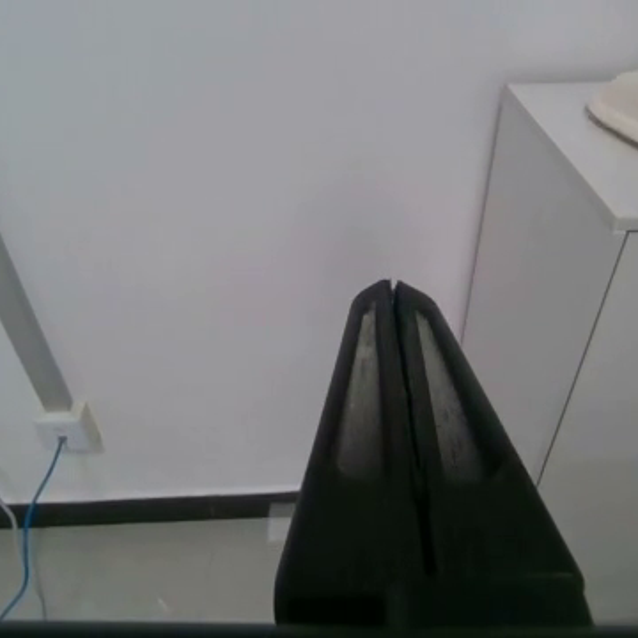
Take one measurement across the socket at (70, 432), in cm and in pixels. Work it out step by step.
Physical size ≈ 6.9 cm
Edge pixels: (41, 442), (94, 425)
Size in pixels = sqrt((94 - 41)^2 + (442 - 425)^2) = 56 px
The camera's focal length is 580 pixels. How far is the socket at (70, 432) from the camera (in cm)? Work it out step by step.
Distance from the camera = focal length * physical size / size in pixels = 580 * 6.9 / 56 = 71.5 cm
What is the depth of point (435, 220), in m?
0.569
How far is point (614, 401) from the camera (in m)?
0.404
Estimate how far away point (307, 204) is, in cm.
55.0
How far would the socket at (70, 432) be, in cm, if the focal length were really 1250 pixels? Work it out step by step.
Distance from the camera = focal length * physical size / size in pixels = 1250 * 6.9 / 56 = 154.0 cm
